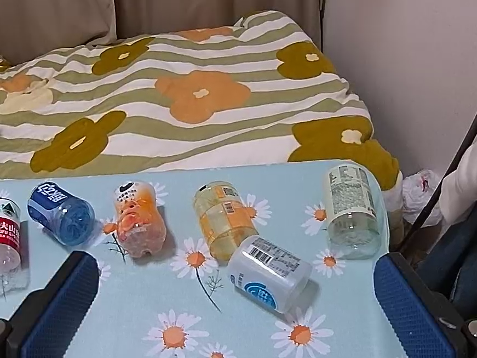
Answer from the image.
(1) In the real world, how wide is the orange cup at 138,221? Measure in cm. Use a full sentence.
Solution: The physical width of the orange cup at 138,221 comes out to 5.3cm.
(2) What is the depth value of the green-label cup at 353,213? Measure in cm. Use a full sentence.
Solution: The z-distance from the camera to the green-label cup at 353,213 is 35.9cm.
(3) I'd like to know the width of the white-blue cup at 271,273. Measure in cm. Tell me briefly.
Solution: In reality, the white-blue cup at 271,273 is 8.0cm wide.
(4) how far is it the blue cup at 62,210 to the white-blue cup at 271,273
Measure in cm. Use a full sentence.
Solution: The distance of the blue cup at 62,210 from the white-blue cup at 271,273 is about 26.3cm.
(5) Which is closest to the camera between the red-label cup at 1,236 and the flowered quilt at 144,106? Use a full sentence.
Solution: When the red-label cup at 1,236 and the flowered quilt are compared by distance to the camera, the closer is the red-label cup.
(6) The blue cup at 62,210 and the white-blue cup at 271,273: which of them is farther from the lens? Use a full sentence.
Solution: Between the blue cup at 62,210 and the white-blue cup at 271,273, the greater distance from the camera belongs to the blue cup.
